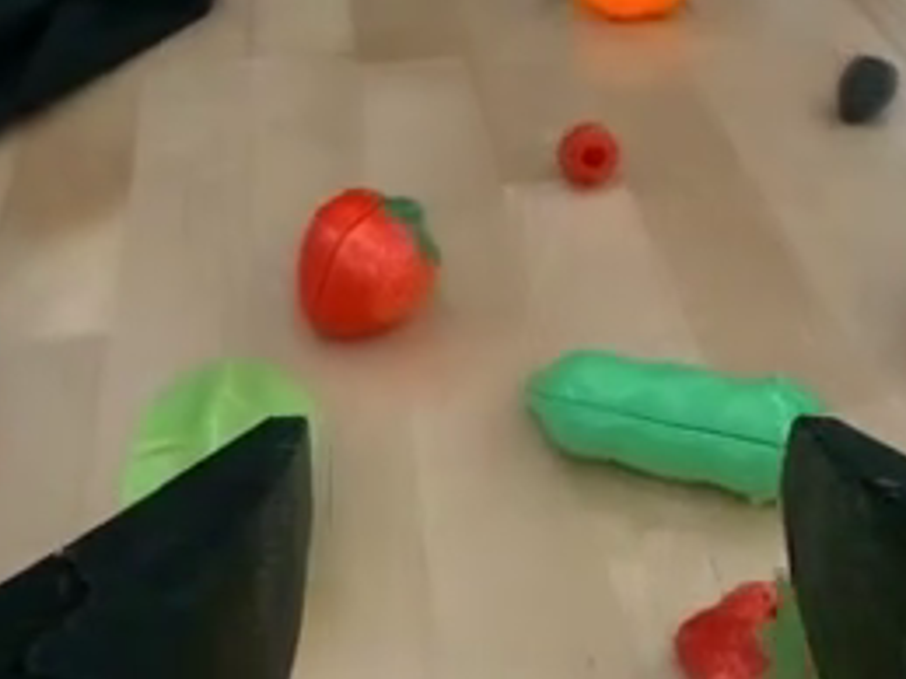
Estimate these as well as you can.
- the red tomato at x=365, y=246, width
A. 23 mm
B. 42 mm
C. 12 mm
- B.
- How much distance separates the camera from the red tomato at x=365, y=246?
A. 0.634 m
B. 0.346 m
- B.
